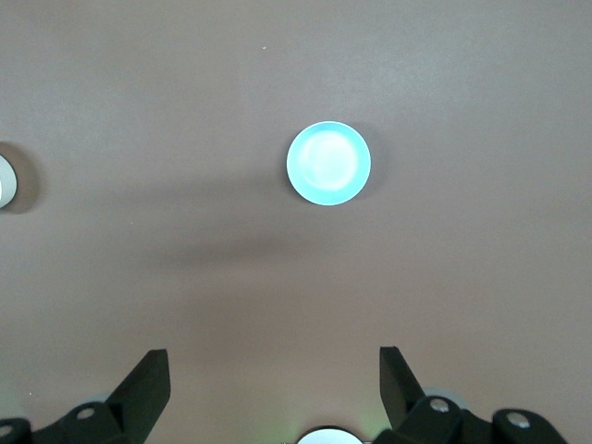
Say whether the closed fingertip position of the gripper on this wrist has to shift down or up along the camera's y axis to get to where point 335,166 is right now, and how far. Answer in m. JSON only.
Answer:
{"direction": "up", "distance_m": 0.147}

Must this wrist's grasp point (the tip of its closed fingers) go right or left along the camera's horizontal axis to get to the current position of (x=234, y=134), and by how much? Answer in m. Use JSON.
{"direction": "left", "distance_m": 0.088}

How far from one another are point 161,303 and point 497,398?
2.090 feet

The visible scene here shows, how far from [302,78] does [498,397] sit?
0.655m

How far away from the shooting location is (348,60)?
51.2 centimetres

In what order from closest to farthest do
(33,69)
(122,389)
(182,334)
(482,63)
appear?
(122,389) < (482,63) < (33,69) < (182,334)

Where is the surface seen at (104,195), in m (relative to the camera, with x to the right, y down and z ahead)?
(-0.323, -0.046, 0.592)

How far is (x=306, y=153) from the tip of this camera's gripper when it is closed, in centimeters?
41.8

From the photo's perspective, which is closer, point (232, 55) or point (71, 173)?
point (232, 55)

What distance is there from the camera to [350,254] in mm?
594

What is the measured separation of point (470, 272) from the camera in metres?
0.588

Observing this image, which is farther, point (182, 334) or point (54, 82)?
point (182, 334)

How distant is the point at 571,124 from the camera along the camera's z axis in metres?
0.515

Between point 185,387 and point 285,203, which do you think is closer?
point 285,203

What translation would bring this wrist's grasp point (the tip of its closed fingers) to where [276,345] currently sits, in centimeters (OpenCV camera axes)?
(-3.0, 16.2, 48.7)

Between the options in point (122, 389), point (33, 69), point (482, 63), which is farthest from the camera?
point (33, 69)

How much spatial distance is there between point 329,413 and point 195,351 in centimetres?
28.3

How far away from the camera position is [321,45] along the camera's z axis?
0.509m

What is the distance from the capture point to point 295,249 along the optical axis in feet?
1.959

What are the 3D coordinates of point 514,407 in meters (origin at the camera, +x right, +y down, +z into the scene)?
(0.400, 0.340, 0.655)

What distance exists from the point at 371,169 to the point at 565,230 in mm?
322

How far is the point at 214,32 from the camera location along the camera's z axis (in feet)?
1.681

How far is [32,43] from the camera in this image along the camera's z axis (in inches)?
20.95

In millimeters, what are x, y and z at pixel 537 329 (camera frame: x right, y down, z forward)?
(411, 183, 609)

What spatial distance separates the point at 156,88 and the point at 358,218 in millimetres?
370

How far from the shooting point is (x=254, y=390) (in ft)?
2.237

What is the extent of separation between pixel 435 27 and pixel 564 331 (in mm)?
541
